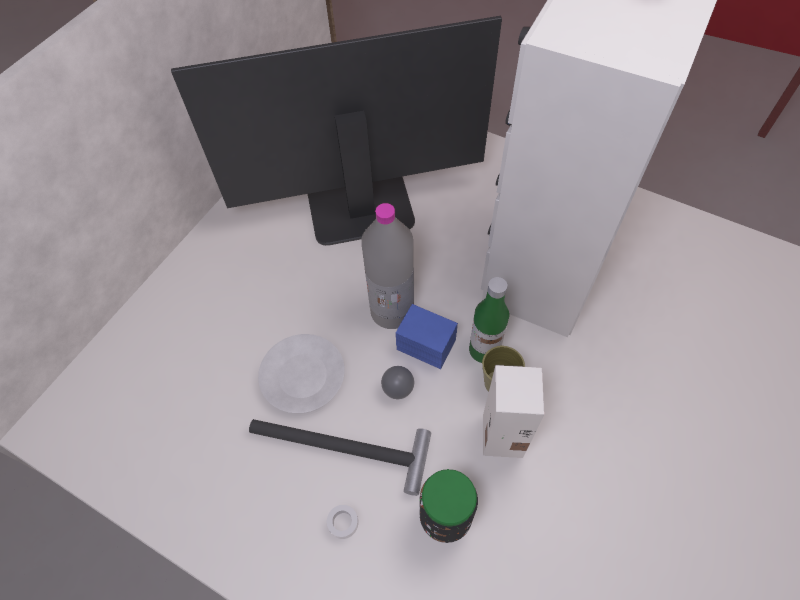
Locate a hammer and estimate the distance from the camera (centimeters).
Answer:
(357, 448), 106.6 centimeters

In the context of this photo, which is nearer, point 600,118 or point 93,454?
point 600,118

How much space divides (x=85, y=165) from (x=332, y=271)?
1.614 ft

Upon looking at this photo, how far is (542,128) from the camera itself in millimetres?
817

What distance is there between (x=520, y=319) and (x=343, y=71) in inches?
22.40

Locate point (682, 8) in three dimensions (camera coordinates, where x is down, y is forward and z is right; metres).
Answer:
(-0.357, 0.755, 0.346)

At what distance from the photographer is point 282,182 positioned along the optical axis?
124.6cm

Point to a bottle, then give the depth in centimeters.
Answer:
[489,320], 104.2 centimeters

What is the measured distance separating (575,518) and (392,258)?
1.728 feet

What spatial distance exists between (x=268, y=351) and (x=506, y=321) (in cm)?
45.3

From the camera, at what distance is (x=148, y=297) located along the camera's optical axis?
1266 millimetres

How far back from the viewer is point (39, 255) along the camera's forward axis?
1.023 m

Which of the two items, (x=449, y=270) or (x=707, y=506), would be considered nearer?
(x=707, y=506)

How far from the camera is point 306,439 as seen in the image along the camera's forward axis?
1078mm

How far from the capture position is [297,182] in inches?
49.40

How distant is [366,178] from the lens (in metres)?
1.250

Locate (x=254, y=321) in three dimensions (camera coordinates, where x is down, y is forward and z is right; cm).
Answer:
(4.3, 123.1, -29.1)

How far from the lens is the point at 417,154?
4.140 feet

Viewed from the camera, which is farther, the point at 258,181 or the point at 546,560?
the point at 258,181
